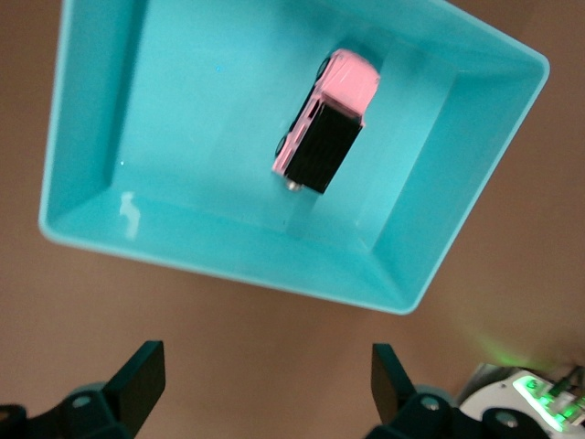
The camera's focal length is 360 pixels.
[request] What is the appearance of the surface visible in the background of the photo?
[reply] The surface is plain and brown.
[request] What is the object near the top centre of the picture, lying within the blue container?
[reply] It is a pink and black toy vehicle.
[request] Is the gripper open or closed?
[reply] The gripper is open, with its two jaws held well apart.
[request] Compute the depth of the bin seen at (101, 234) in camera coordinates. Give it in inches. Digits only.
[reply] 10.7
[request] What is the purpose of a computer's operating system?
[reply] An operating system manages a computer's hardware and provides the services that other programs need in order to run.
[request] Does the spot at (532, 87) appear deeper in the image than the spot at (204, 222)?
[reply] nope
